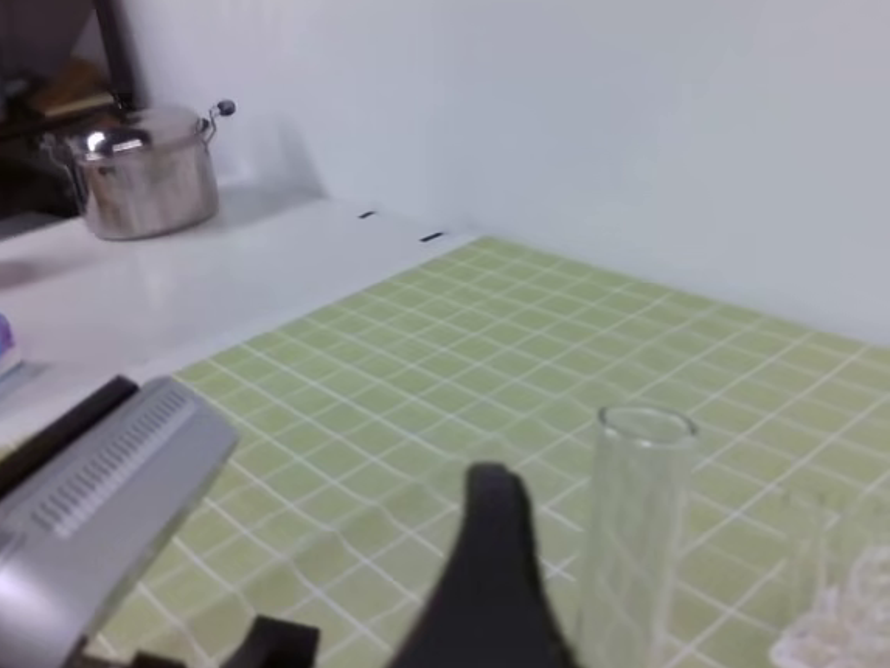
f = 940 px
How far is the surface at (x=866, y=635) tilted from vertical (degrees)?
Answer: 88 deg
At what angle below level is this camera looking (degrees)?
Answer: 24 deg
